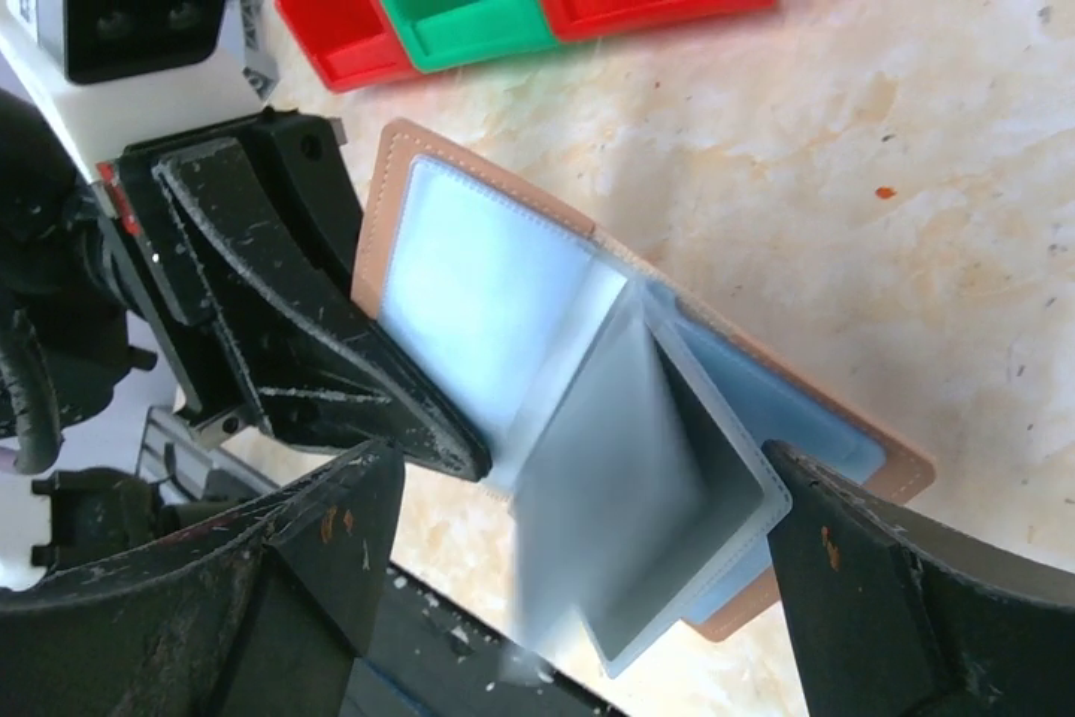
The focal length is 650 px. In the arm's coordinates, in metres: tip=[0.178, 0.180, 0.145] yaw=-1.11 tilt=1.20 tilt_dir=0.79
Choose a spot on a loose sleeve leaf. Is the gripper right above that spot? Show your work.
Loose sleeve leaf: at (636, 523)
Going straight down, the gripper lands at: (594, 453)
Error right in the picture ≈ 0.017 m
Error up in the picture ≈ -0.015 m
Picture right, in the arm's axes = (cos(yaw), sin(yaw)) = (cos(-1.11), sin(-1.11)) = (0.445, -0.896)
Picture up, in the arm's axes = (-sin(yaw), cos(yaw)) = (0.896, 0.445)
Move = error right × picture right + error up × picture up = 0.017 × (0.445, -0.896) + (-0.015) × (0.896, 0.445) = (-0.006, -0.022) m
New position = tip + move = (0.178, 0.180) + (-0.006, -0.022) = (0.172, 0.158) m
Length of the move = √((-0.006)² + (-0.022)²) = 0.023 m
Lined up (within 0.02 m)? 0.023 ≥ 0.02, so no
